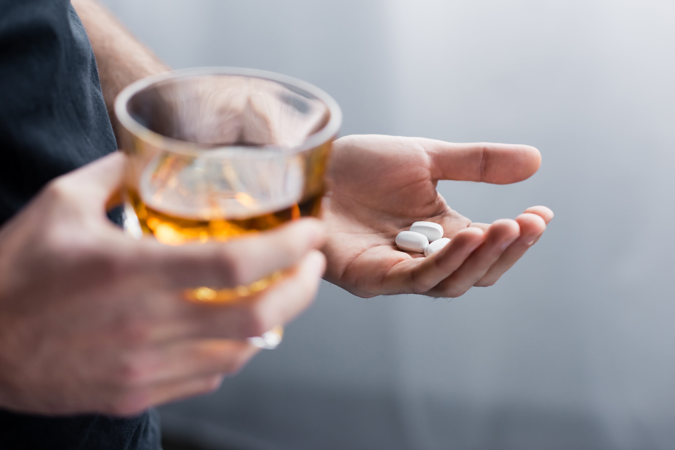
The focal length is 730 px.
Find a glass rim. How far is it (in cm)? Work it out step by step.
Location: (203, 149)
Edges: (116, 109), (341, 117)
Apparent size = √((341 - 116)² + (117 - 109)²) = 225 px
True size ≈ 8.5 cm
Distance from the camera = focal length · true size / apparent size = 730 · 8.5 / 225 = 27.6 cm
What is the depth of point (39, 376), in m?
0.28
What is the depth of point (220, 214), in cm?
25.8
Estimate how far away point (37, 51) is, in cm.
36.4
